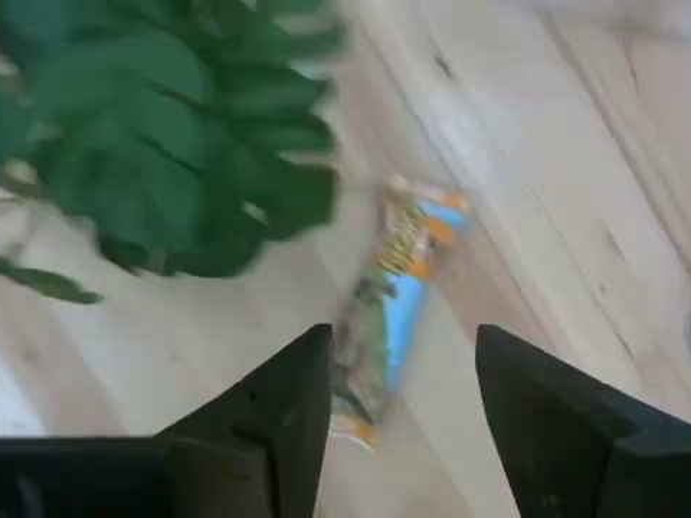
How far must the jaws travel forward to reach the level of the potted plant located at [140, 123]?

0.022m

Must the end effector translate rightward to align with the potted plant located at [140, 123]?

no

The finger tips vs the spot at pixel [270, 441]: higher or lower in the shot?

higher

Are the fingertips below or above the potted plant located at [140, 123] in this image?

below

